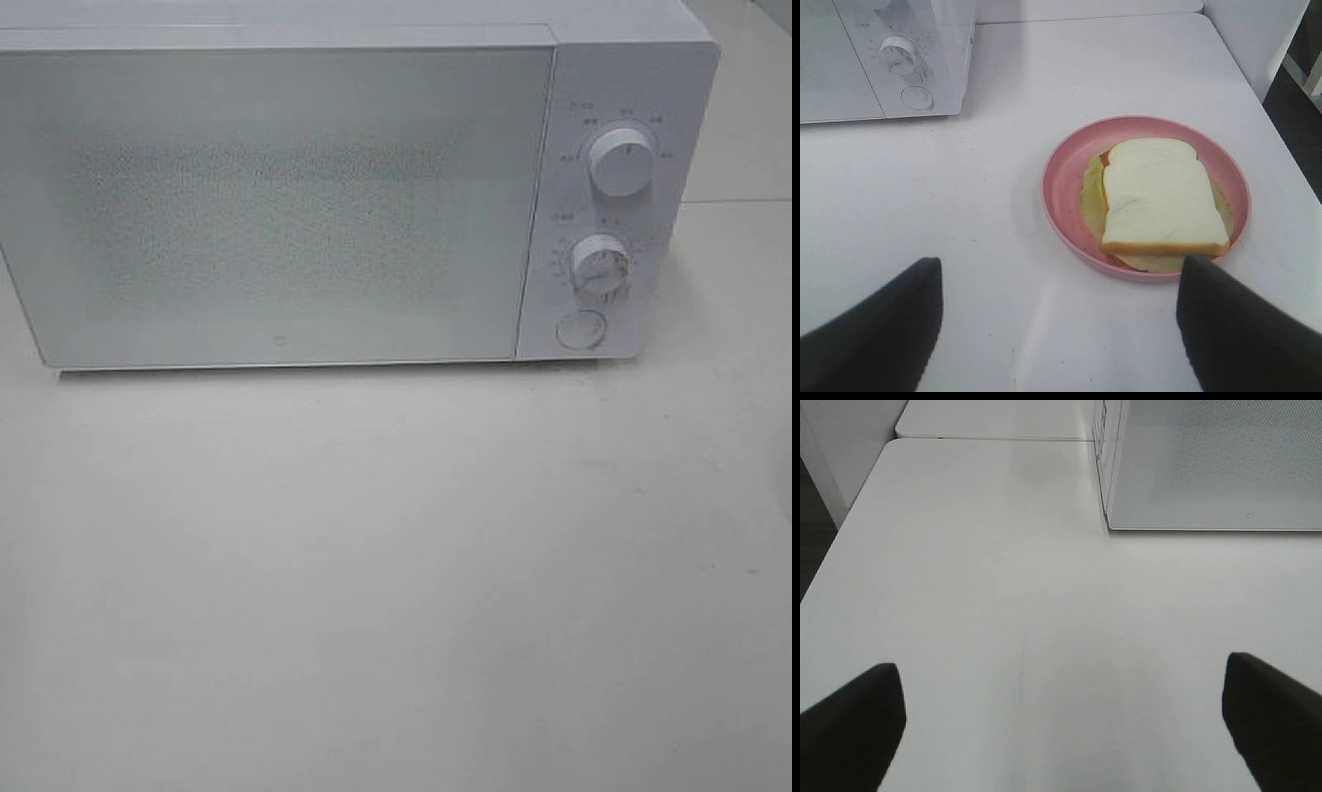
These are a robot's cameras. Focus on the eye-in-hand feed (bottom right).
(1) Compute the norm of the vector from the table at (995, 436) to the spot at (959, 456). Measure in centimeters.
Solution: 8.6
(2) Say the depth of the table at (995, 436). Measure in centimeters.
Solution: 71.3
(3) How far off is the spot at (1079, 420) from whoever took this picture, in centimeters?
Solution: 76.3
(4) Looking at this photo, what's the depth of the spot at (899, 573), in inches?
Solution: 19.2
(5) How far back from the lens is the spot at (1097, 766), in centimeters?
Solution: 34.8
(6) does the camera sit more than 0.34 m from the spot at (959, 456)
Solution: Yes
